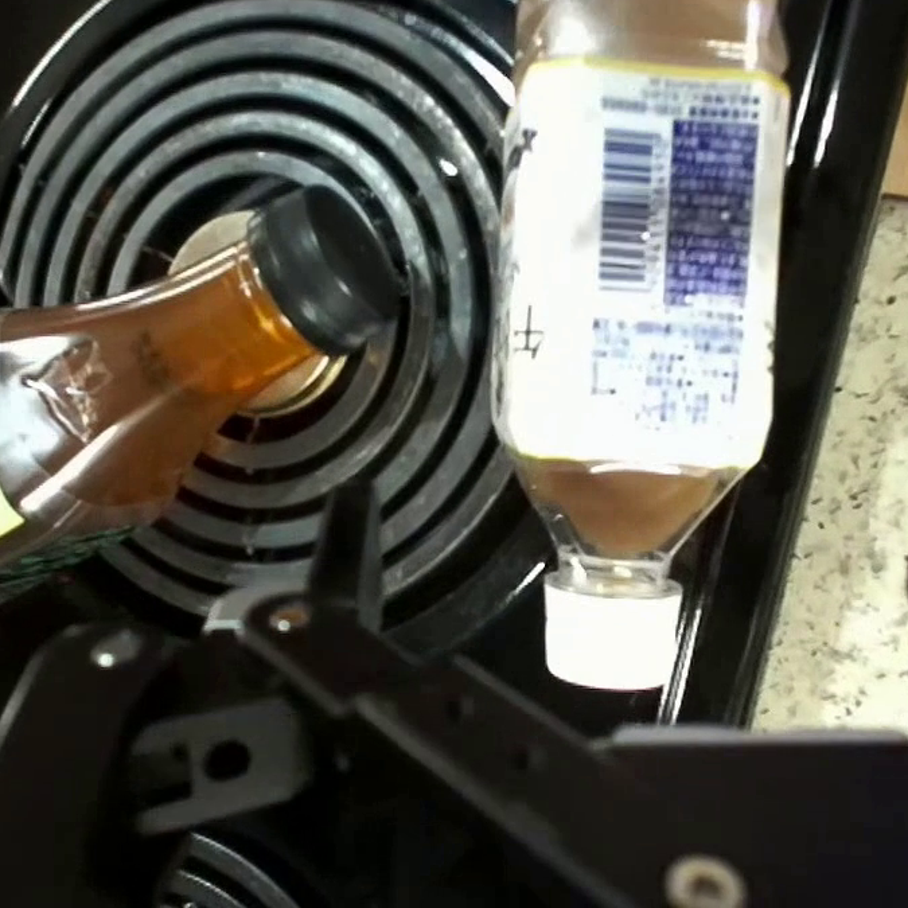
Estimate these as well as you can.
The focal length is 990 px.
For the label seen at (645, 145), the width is 6.0 cm.
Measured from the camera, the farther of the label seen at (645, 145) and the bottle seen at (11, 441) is the bottle.
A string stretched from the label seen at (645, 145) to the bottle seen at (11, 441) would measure 16.7 cm.
